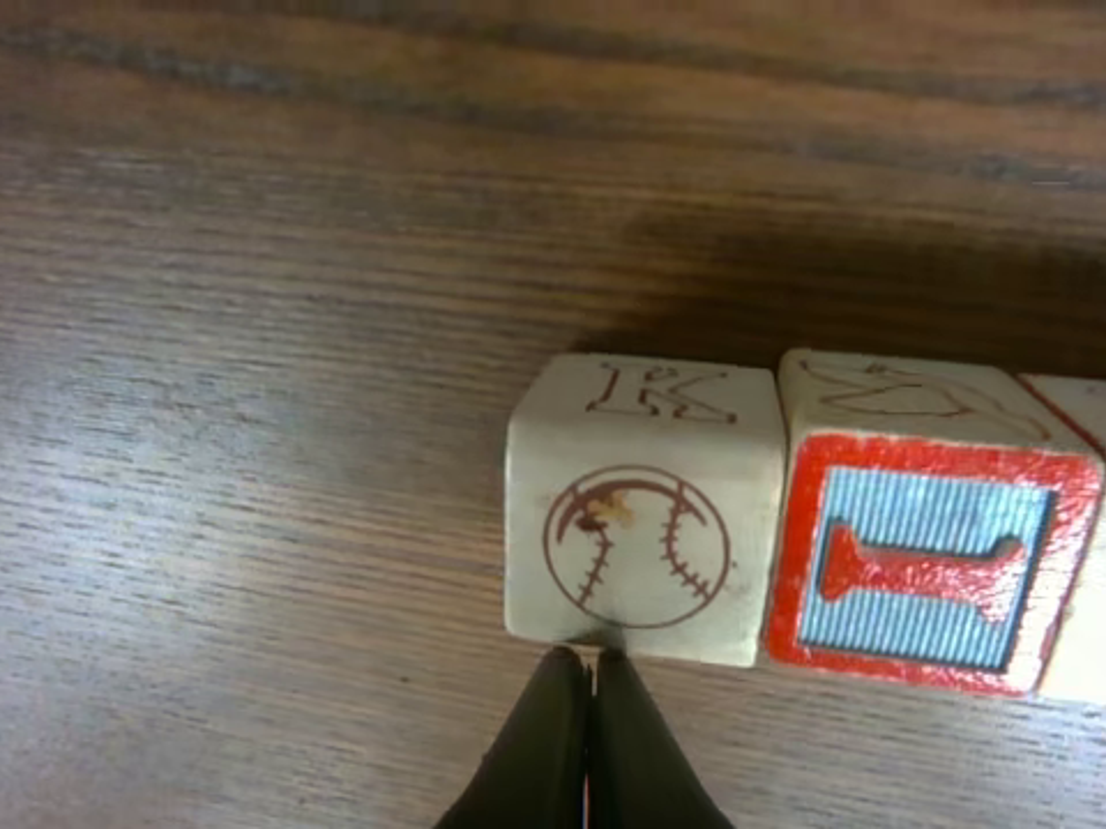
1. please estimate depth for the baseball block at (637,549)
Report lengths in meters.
Roughly 0.084 meters.
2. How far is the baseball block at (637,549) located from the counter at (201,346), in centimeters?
I'd say 8.1 centimeters.
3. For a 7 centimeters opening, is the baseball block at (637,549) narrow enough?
yep
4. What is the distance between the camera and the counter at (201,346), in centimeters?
12.0 centimeters or so.
